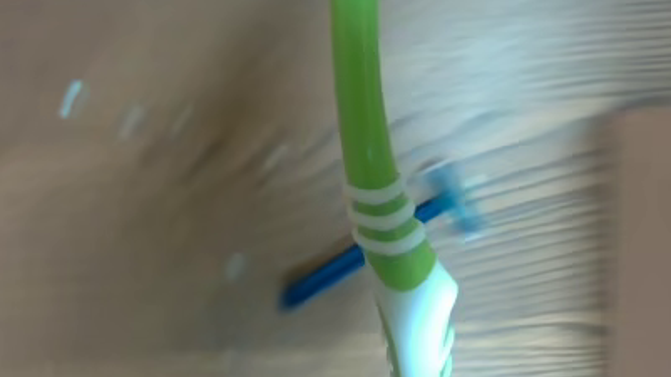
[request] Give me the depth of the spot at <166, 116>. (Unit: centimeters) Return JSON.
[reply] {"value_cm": 29.2}
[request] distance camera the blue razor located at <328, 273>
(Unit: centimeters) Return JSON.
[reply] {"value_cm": 29.4}
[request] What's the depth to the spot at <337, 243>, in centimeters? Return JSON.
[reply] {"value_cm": 29.6}
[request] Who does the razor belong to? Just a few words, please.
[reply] Can't tell from the photo.
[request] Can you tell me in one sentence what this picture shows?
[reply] A blurry close-up shows a green and white handle, like a toothbrush's, in front of a blue razor lying on a wood-grained surface.
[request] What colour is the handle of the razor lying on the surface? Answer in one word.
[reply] Blue
